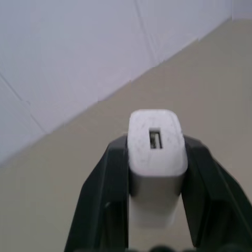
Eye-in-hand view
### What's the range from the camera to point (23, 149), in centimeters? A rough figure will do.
About 56 cm.

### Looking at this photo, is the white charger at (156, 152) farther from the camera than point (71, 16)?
Nope

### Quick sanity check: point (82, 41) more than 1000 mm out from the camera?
Nope

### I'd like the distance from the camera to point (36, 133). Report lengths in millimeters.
About 567 mm.

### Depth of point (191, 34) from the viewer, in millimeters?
It's roughly 736 mm from the lens.

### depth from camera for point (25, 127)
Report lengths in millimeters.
548 mm from the camera.

